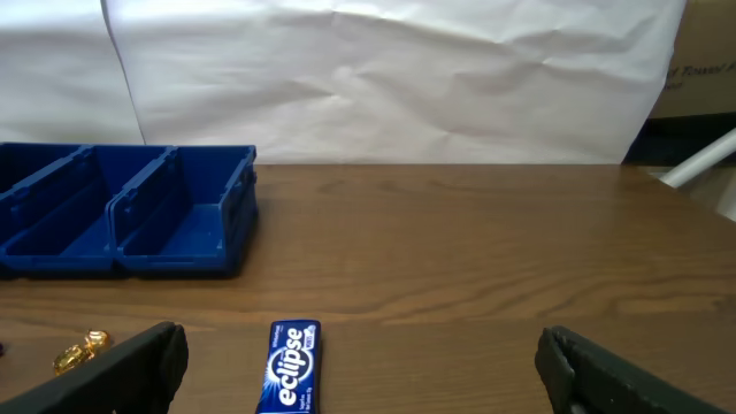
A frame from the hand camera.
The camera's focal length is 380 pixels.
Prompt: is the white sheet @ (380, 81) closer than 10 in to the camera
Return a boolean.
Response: False

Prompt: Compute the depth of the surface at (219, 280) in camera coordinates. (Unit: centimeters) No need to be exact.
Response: 37 cm.

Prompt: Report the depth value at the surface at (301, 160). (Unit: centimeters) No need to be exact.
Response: Around 61 cm.

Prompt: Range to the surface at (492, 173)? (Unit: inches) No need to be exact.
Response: I'd say 24 in.

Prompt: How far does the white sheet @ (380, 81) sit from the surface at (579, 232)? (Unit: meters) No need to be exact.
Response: I get 0.34 m.

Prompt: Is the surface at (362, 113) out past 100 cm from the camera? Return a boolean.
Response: False

